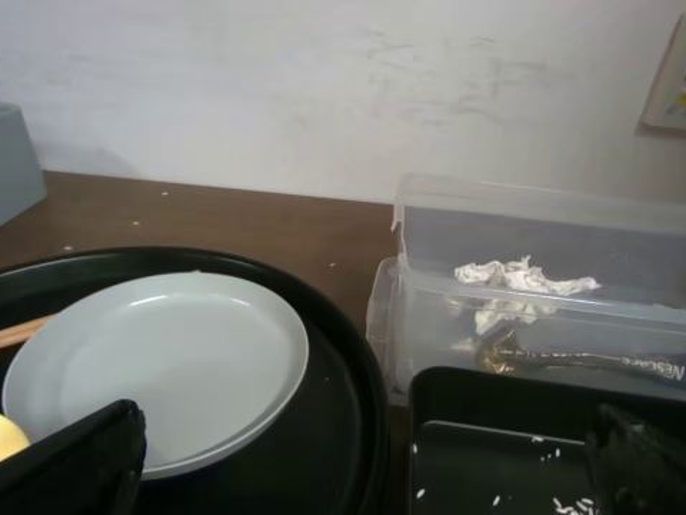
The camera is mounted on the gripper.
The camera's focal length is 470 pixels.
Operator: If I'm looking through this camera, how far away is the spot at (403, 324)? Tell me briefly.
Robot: From the lens, the spot at (403, 324) is about 29.2cm away.
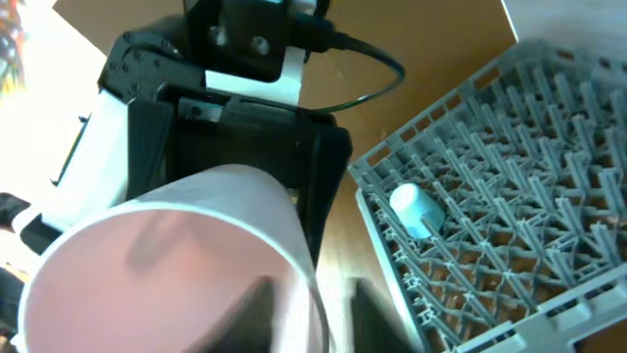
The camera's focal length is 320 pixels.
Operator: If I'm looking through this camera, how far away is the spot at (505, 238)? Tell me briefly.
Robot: From the lens, the spot at (505, 238) is about 49.7cm away.
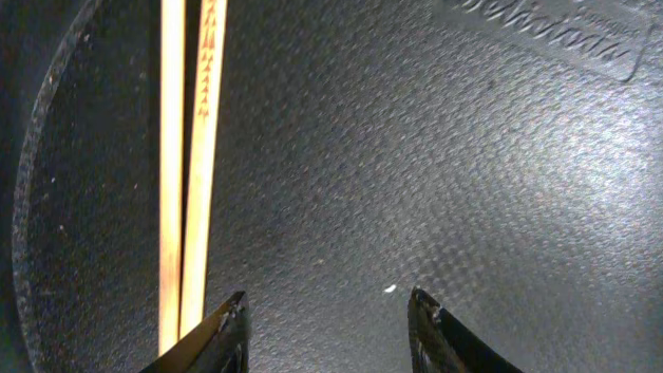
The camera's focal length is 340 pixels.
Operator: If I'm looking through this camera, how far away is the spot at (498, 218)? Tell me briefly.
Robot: From the lens, the spot at (498, 218) is about 14.1cm away.
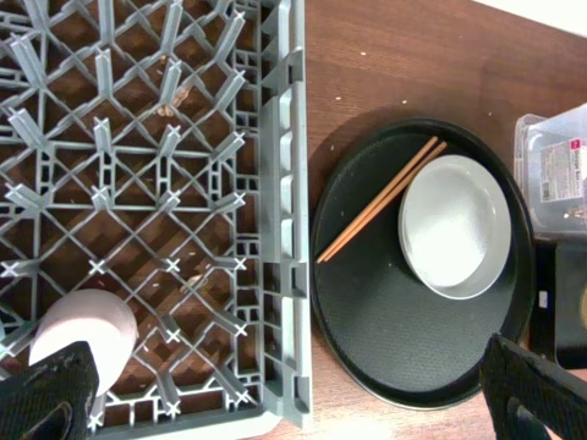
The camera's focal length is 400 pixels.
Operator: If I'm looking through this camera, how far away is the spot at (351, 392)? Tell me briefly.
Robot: From the lens, the spot at (351, 392) is about 45.9cm away.
